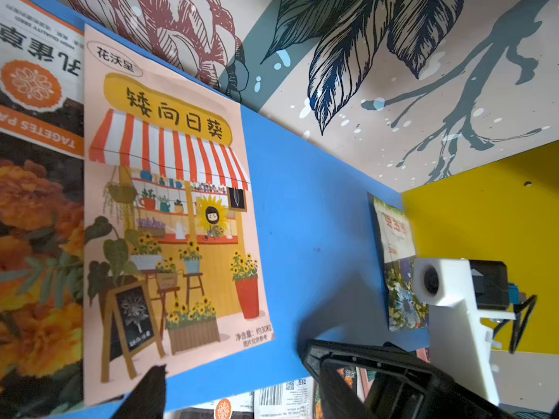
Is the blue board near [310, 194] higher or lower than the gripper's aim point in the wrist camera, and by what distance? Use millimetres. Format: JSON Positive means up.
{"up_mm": 2}
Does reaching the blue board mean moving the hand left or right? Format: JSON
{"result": "right"}
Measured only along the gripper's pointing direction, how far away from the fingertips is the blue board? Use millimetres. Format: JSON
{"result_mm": 172}
